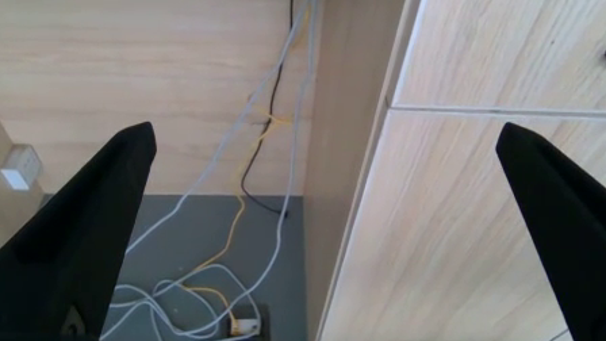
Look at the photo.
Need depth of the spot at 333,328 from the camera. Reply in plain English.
I'd estimate 776 millimeters.

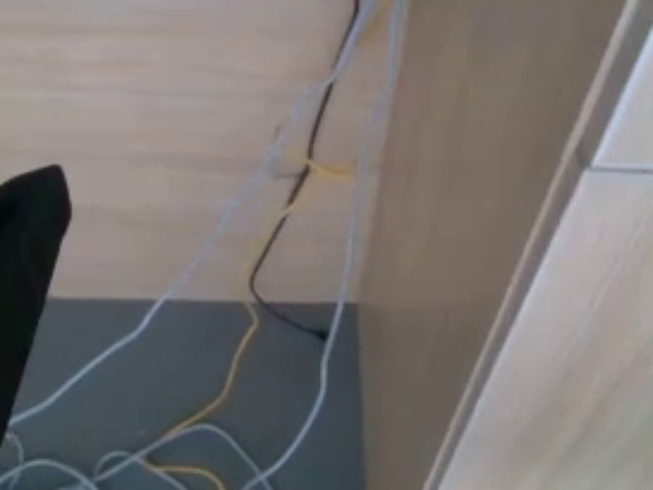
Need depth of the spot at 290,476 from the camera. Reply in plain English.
I'd estimate 1102 millimeters.

